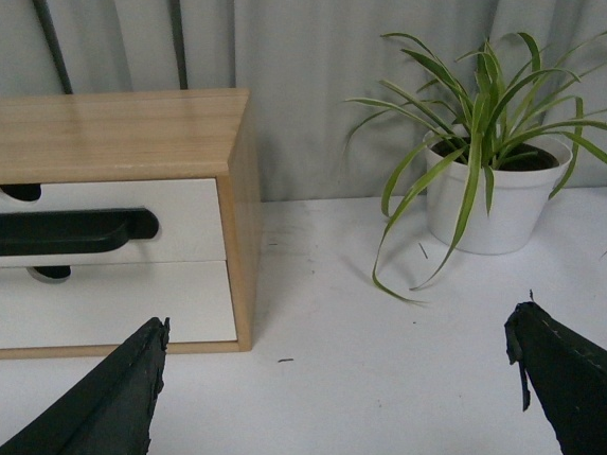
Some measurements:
Q: Measure how far the handle is from the gripper's fingertips. Use inches.
A: 12.0 in
